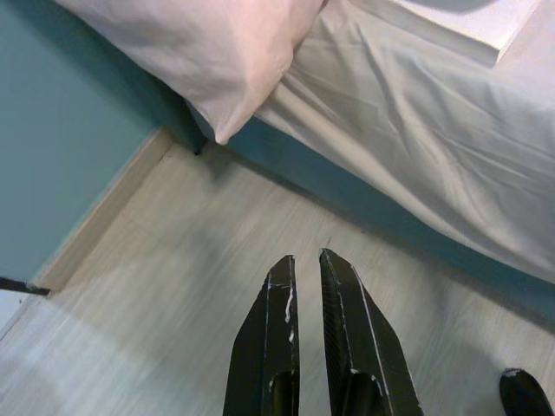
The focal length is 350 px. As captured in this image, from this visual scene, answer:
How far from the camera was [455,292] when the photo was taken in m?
0.670

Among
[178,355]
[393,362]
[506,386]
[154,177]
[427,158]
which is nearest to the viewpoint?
[393,362]

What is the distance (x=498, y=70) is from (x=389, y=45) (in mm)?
92

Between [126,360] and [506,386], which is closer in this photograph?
[506,386]

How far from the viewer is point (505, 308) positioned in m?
0.644

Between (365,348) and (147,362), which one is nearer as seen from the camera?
(365,348)

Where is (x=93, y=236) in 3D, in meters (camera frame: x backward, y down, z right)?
(-0.806, 0.063, -0.426)

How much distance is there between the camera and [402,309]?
2.209ft

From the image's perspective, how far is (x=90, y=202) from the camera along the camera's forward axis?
0.767 m

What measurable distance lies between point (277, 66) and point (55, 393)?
0.769m

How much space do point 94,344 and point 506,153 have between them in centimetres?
79.3

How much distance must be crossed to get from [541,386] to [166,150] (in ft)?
2.941

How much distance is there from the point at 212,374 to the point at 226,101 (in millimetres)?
546

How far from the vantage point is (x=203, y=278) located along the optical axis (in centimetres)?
76.2

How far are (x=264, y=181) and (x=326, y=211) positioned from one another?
0.545 ft

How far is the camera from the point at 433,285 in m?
0.682

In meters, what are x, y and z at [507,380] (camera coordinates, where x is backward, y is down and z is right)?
(-0.592, 0.288, 0.383)

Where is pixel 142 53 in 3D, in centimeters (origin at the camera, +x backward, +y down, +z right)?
(-36.8, -16.2, -14.3)

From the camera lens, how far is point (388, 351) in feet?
0.237

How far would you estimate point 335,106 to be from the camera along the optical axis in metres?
0.396

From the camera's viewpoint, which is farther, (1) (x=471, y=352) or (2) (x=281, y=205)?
(2) (x=281, y=205)

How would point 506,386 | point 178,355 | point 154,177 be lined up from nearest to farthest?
point 506,386
point 178,355
point 154,177

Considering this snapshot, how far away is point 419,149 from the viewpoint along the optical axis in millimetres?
365
